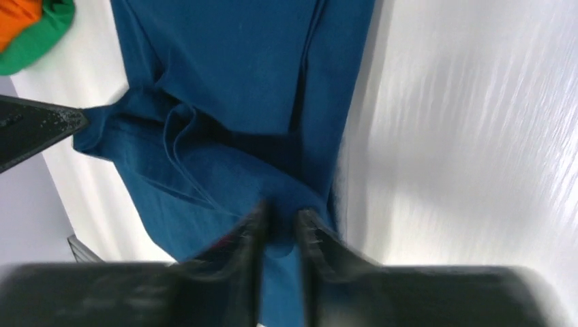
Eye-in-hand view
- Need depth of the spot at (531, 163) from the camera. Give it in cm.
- It's about 11.2 cm away.
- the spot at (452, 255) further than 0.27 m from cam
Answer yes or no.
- no
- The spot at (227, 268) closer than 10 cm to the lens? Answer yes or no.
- yes
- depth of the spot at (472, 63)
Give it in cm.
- Depth: 11.2 cm.
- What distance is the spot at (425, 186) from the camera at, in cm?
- I'd say 13.9 cm.
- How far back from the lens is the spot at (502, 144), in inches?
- 4.5 in, roughly.
